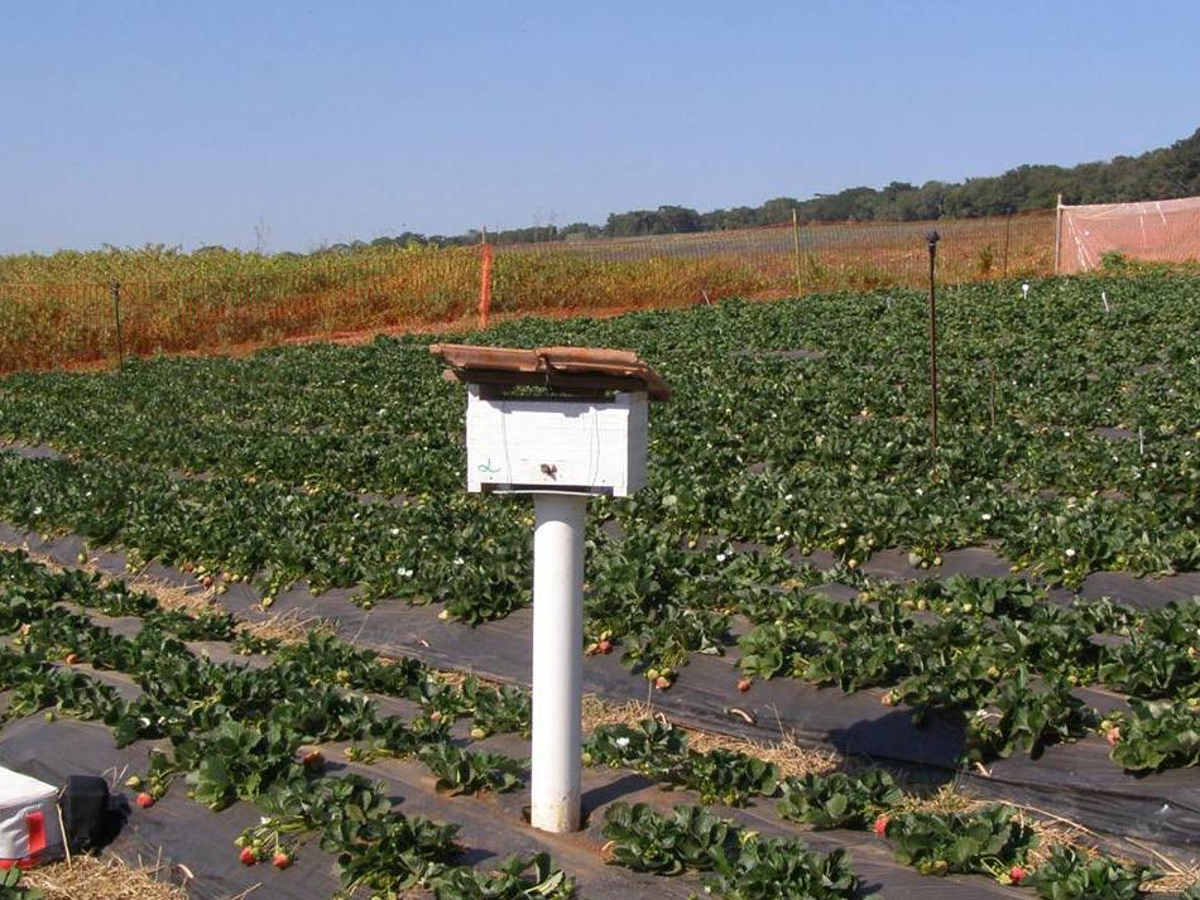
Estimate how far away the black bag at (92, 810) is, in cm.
451.6
